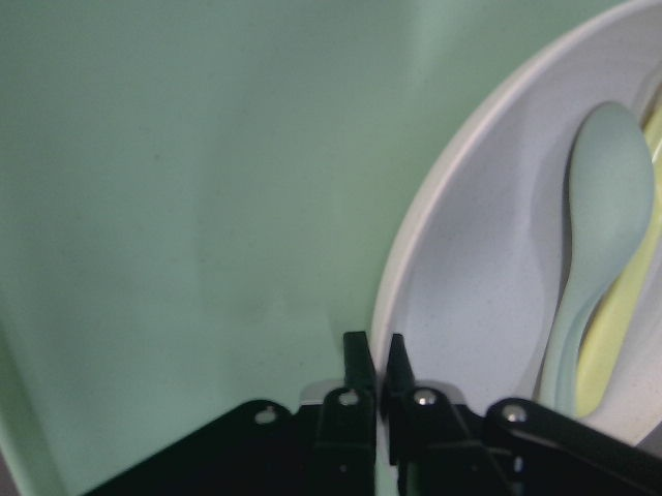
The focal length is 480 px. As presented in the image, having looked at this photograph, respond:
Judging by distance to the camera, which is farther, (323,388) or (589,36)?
(589,36)

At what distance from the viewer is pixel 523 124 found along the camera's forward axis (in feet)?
0.539

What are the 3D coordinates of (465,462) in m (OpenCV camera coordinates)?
(0.022, 0.037, 0.082)

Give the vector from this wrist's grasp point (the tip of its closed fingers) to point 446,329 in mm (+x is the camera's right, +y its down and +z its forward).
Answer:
(28, -8, 22)

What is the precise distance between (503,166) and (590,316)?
9.4 cm

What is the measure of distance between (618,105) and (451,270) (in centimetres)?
8.6

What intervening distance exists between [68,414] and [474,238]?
138 millimetres

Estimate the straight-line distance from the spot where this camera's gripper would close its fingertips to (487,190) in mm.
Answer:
71

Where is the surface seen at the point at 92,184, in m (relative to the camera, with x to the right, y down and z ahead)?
(-0.062, -0.016, 0.121)

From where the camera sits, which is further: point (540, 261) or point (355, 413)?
point (540, 261)

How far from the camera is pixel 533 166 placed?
0.570 feet

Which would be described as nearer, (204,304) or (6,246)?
(6,246)

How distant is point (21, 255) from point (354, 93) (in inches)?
3.93

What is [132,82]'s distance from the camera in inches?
4.68

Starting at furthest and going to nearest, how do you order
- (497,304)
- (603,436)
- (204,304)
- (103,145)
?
1. (497,304)
2. (204,304)
3. (103,145)
4. (603,436)

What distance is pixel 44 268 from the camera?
0.121 m

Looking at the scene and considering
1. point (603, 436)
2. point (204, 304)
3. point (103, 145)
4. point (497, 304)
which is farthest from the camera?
point (497, 304)

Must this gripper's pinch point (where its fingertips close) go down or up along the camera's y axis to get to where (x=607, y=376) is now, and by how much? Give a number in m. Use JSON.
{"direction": "down", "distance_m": 0.022}

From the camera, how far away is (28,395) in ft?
0.416

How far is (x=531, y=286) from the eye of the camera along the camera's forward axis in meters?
0.196

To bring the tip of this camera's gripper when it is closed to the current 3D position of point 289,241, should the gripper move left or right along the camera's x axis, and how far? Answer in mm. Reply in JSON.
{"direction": "left", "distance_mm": 27}

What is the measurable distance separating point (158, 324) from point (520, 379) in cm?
15.4

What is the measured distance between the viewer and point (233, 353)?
153 millimetres

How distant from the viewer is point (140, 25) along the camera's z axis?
4.57 inches

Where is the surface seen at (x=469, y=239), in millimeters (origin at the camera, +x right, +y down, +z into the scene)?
(46, -3, 171)

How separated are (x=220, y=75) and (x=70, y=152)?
4.2 cm

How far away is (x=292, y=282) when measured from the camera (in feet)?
0.510
